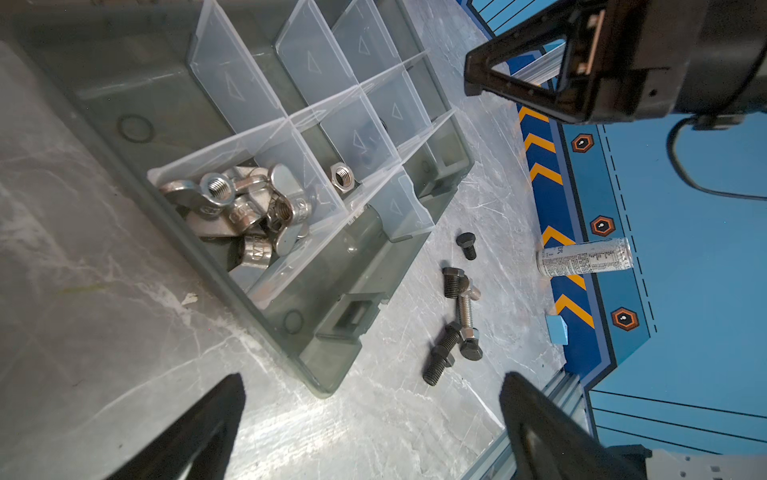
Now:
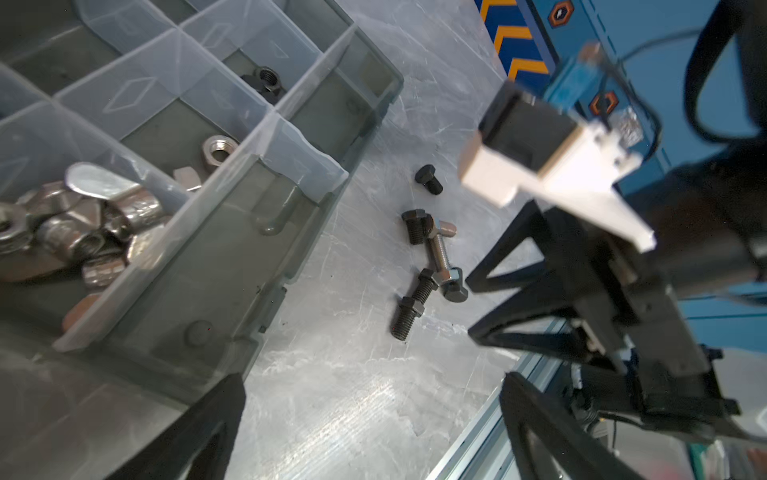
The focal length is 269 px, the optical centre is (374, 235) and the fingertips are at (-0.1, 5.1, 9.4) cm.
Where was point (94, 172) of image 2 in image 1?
[285, 174]
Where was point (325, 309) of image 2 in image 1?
[378, 332]
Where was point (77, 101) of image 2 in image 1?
[294, 120]
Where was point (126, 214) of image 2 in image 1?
[292, 210]
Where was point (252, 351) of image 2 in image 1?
[357, 351]
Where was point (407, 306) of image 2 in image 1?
[439, 354]
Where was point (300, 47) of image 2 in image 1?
[416, 115]
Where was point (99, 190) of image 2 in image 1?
[282, 187]
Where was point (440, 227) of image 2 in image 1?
[471, 289]
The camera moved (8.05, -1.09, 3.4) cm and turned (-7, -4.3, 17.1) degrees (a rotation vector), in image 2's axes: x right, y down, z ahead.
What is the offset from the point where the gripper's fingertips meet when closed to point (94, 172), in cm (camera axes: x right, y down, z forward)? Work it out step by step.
Match in image 1: (285, 174)
Lens distortion: small
With the camera's turn undone = (285, 174) rotated by (7, 4.3, -17.1) degrees = (286, 167)
Shift in x = 286 - 94 = 192 px
Pixels from centre = 286 - 374 = -88 px
Depth = (focal length × move right - pixels from centre × move ahead) / shift = (269 × 8.05 - (-88) × 3.4) / 192 = (2165.45 - (-299.2)) / 192 = 2464.65 / 192 = 12.8 cm
Right of the camera ≈ -13.3 cm
Down from the camera ≈ -2.8 cm
Offset = (right, down, depth) - fingertips = (-13.3, -2.8, 12.8) - (-0.1, 5.1, 9.4) = (-13.2, -7.9, 3.4) cm
Between the fingers? no
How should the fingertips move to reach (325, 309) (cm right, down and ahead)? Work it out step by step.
Match in image 1: (378, 332)
Lens distortion: small
With the camera's turn undone = (378, 332) rotated by (7, 4.3, -17.1) degrees = (420, 289)
Shift in x = 420 - 325 = 95 px
Pixels from centre = 420 - 374 = 46 px
Depth = (focal length × move right - pixels from centre × move ahead) / shift = (269 × 8.05 - 46 × 3.4) / 95 = (2165.45 - 156.4) / 95 = 2009.05 / 95 = 21.1 cm
Right of the camera ≈ -3.9 cm
Down from the camera ≈ 5.4 cm
Offset = (right, down, depth) - fingertips = (-3.9, 5.4, 21.1) - (-0.1, 5.1, 9.4) = (-3.8, 0.3, 11.7) cm
Between the fingers? no
